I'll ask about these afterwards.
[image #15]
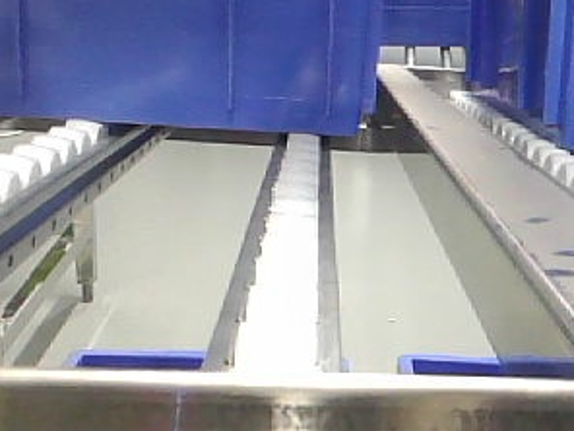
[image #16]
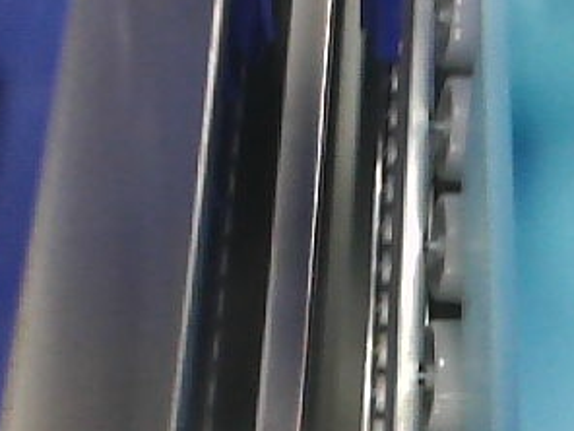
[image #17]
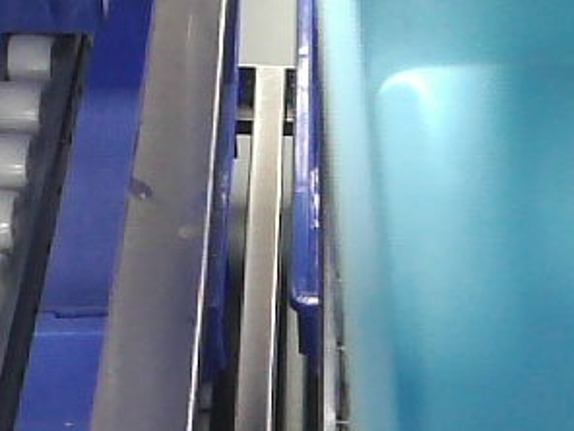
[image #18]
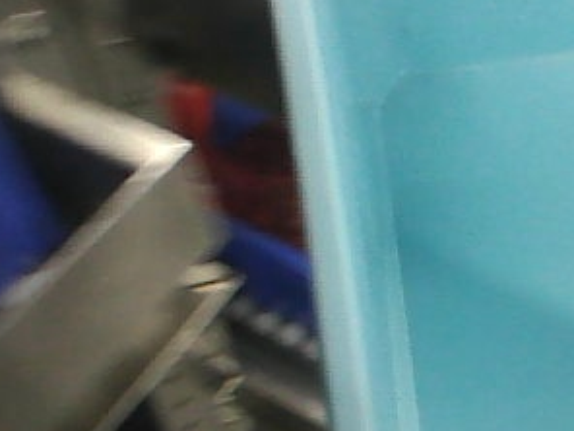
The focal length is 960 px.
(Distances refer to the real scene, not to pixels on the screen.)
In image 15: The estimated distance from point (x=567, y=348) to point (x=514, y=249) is eleven centimetres.
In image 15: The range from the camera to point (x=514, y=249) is thirty-eight centimetres.
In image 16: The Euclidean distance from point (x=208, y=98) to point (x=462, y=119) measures seven centimetres.
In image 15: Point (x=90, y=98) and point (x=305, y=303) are thirty-six centimetres apart.
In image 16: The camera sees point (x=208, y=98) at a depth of twenty-four centimetres.
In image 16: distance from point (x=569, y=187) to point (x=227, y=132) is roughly ten centimetres
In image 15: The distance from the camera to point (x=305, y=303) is thirty-four centimetres.
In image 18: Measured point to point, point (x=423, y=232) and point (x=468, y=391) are four centimetres apart.
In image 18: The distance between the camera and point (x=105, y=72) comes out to fifty-six centimetres.
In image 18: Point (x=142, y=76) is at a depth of fifty-seven centimetres.
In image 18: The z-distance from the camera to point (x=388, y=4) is twenty-one centimetres.
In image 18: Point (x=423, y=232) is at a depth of twenty-one centimetres.
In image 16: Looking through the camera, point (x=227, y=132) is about twenty-five centimetres away.
